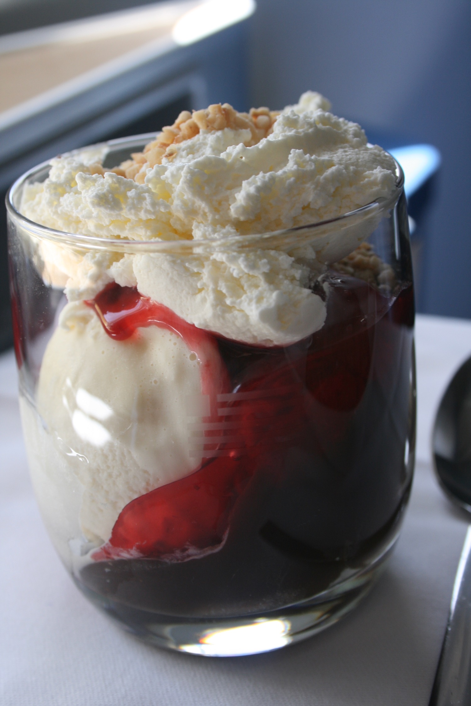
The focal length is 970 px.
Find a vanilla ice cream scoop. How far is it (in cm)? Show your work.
Pixel: (122, 411)
Opposite edges: (105, 538), (137, 329)
Size in pixels = √((137 - 105)² + (538 - 329)²) = 211 px
Physical size ≈ 4.2 cm
Depth = focal length × physical size / size in pixels = 970 × 4.2 / 211 = 19.3 cm
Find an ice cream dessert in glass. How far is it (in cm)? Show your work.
Pixel: (219, 371)
Opposite edges: (214, 109), (223, 651)
Size in pixels = √((223 - 214)² + (651 - 109)²) = 542 px
Physical size ≈ 10.8 cm
Depth = focal length × physical size / size in pixels = 970 × 10.8 / 542 = 19.3 cm
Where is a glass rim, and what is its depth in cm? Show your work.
Pixel: (186, 243)
Opposite edges: (8, 212), (392, 206)
Size in pixels = √((392 - 8)² + (212 - 206)²) = 384 px
Physical size ≈ 7.1 cm
Depth = focal length × physical size / size in pixels = 970 × 7.1 / 384 = 17.9 cm
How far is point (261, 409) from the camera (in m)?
0.186
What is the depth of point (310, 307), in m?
0.178
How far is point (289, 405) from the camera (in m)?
0.187
